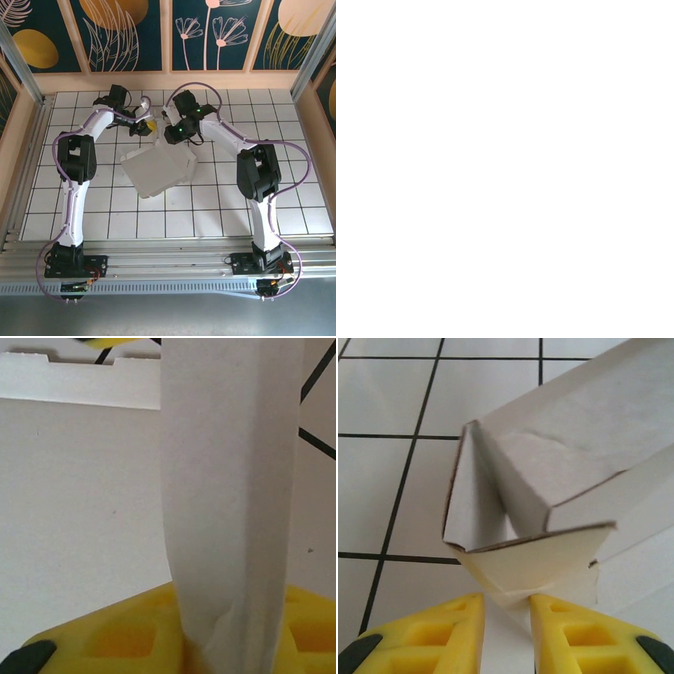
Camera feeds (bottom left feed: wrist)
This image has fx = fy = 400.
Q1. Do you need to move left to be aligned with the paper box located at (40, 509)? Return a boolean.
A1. true

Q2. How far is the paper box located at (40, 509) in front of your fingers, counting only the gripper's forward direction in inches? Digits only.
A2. 4.4

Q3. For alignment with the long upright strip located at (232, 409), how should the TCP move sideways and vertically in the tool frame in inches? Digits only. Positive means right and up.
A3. (0.0, 2.0)

